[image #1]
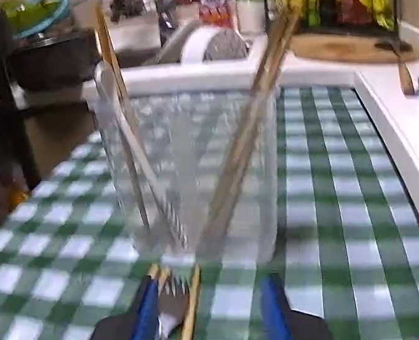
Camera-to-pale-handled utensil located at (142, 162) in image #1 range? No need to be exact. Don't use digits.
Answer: thirty-one centimetres
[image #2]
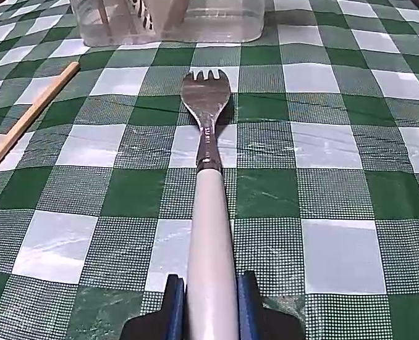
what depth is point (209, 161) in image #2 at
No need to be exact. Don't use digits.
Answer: seventeen centimetres
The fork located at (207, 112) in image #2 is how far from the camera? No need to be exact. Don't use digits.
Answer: nineteen centimetres
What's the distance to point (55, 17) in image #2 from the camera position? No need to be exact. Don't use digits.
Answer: thirty-three centimetres
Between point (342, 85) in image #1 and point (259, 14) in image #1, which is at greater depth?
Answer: point (259, 14) in image #1
